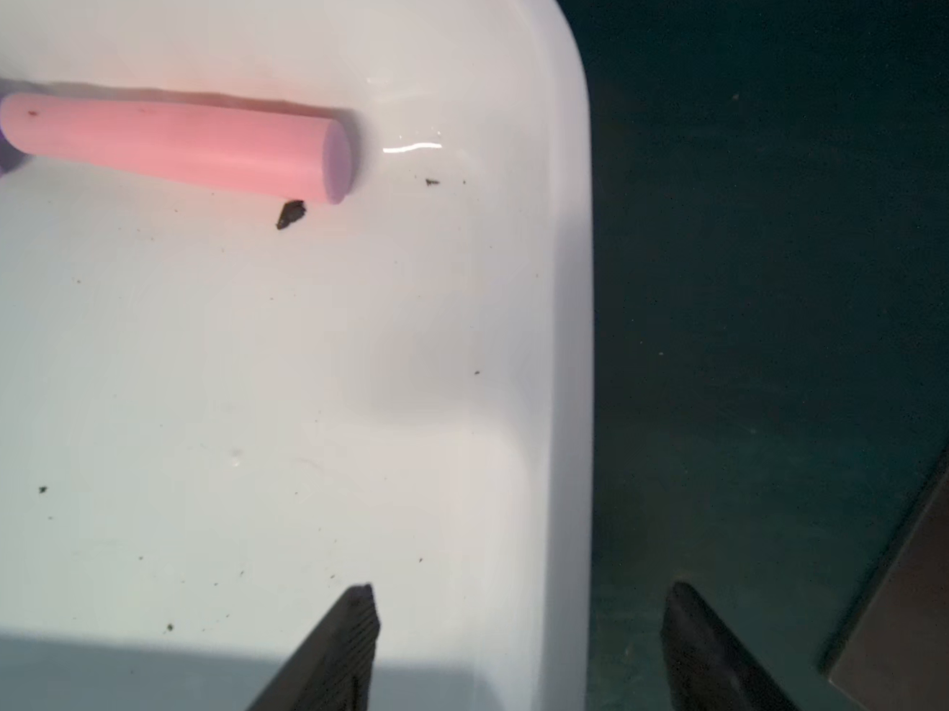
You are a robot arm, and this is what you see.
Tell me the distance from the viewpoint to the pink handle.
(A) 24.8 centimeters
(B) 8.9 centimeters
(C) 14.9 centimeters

(C)

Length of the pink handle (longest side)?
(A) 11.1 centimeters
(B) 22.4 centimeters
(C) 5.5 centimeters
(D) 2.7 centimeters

(A)

